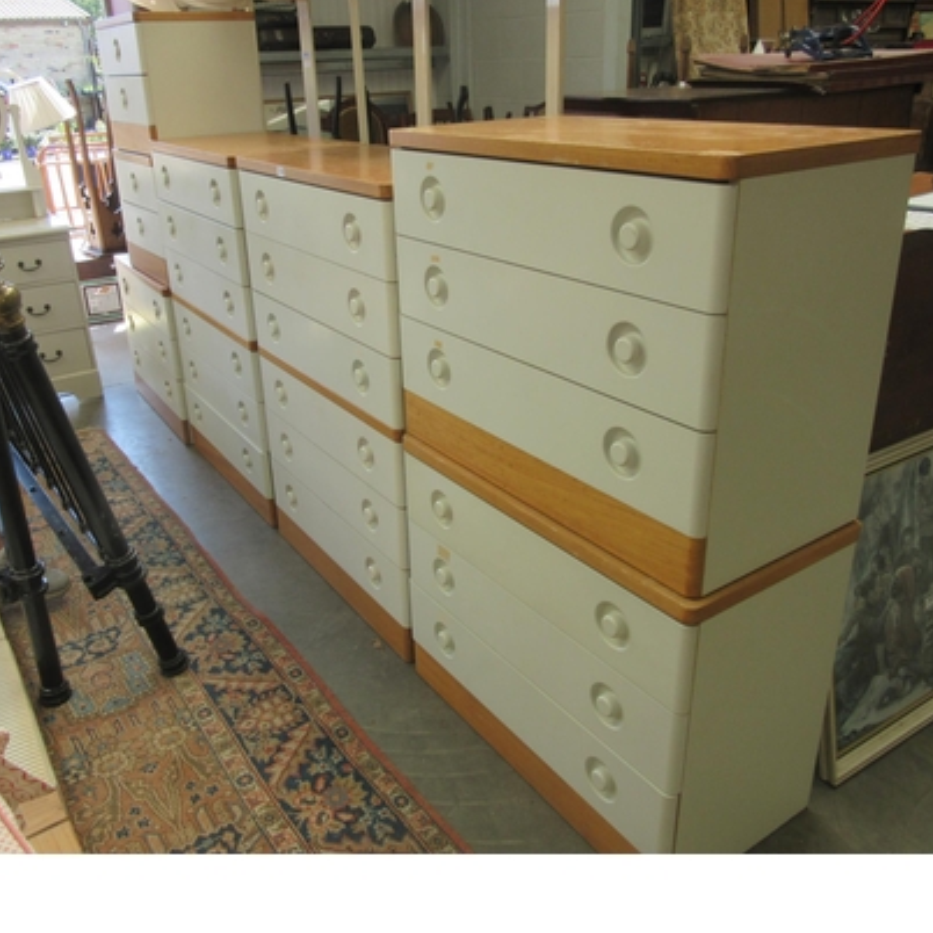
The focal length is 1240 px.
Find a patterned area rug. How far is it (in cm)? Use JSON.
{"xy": [200, 718], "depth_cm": 280.2}
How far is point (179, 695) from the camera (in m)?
2.889
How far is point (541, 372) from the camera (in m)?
2.187
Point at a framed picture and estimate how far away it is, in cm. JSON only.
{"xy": [917, 602], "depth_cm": 266.4}
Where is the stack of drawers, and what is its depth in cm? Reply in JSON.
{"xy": [644, 446], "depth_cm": 202.0}
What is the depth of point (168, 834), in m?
2.475
